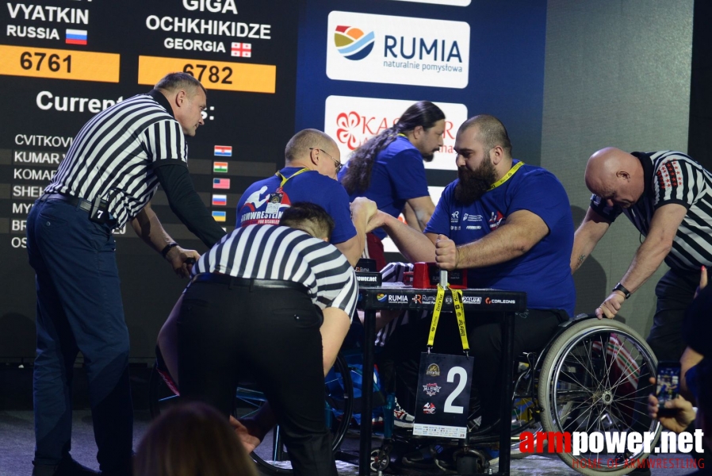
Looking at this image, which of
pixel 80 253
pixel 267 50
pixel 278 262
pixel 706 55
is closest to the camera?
pixel 278 262

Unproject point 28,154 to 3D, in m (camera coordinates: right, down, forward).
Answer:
(-1.69, -0.43, 8.52)

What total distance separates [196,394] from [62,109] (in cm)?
447

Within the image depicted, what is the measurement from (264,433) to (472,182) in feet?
6.19

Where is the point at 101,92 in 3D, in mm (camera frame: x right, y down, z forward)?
(-1338, -766, 8703)

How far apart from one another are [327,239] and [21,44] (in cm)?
409

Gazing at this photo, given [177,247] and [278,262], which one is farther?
[177,247]

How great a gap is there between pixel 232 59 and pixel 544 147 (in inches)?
85.7

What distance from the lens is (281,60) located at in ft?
30.0

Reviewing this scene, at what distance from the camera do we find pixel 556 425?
590 cm

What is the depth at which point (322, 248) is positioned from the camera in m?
4.57

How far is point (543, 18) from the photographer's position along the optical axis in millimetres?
10023

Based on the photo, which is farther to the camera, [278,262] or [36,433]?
[36,433]

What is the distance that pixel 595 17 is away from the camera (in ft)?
33.4

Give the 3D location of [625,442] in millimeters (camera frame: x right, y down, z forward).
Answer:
(1039, 786, 6359)

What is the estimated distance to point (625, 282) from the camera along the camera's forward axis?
6.66m

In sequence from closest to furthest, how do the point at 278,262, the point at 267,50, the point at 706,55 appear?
the point at 278,262 → the point at 267,50 → the point at 706,55

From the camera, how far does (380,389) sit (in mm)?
6234

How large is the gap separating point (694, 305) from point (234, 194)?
20.0 feet

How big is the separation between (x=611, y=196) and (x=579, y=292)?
3.29 meters

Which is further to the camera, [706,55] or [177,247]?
[706,55]

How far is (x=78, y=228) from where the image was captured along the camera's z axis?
226 inches

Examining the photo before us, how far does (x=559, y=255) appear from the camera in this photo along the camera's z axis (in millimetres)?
6461
